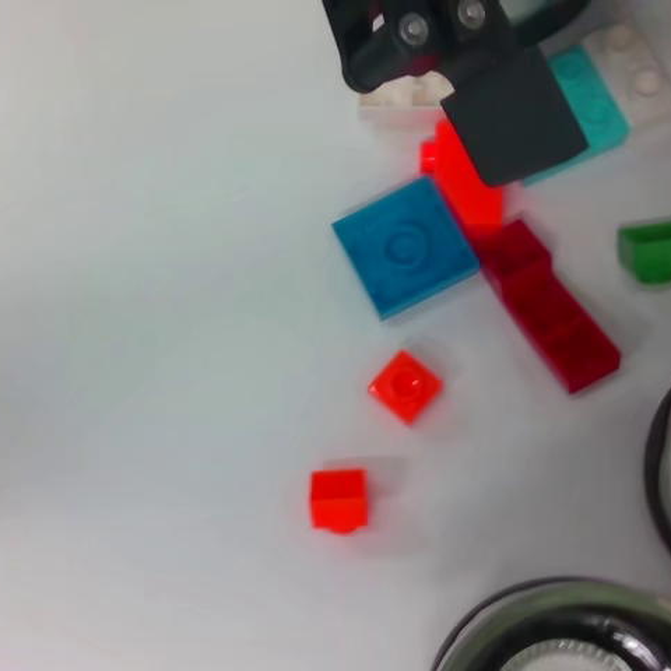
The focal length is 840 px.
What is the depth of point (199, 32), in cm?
27.9
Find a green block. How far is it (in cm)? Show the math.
Pixel: (647, 248)
Edges: (649, 225), (649, 283)
Size in the image = 283 - 225 = 58 px
True size ≈ 1.6 cm
Depth = focal length × true size / size in the image = 840 × 1.6 / 58 = 23.2 cm
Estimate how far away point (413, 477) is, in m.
0.240
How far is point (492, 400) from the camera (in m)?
0.240
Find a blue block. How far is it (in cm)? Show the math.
Pixel: (406, 245)
Edges: (356, 273), (454, 221)
Size in the image = √((454 - 356)² + (273 - 221)²) = 111 px
True size ≈ 3.2 cm
Depth = focal length × true size / size in the image = 840 × 3.2 / 111 = 24.2 cm
